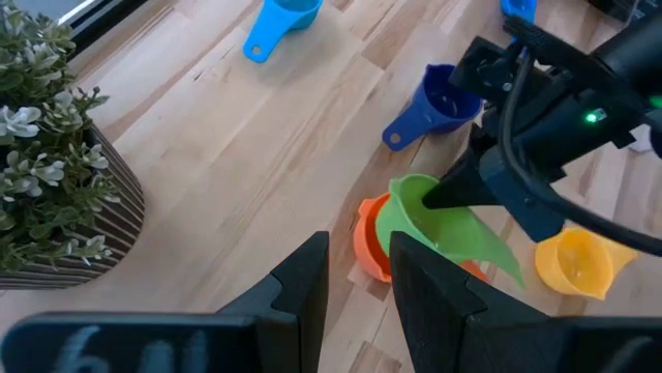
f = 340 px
- Does the green cup at column 449, row 229 lie within pixel columns 0 to width / 2?
= no
- Which way, rightward or leftward in the camera's view, must the orange cup at column 373, row 259 be slid to knock into the yellow cup at column 582, row 259?
= rightward
- Moving the yellow cup at column 582, row 259 the least distance sideways to touch a side border, which border, right or left, would it touch?
= right
- Which way, left or right, is the correct direction to pan the camera to centre the green cup at column 449, row 229?
= right
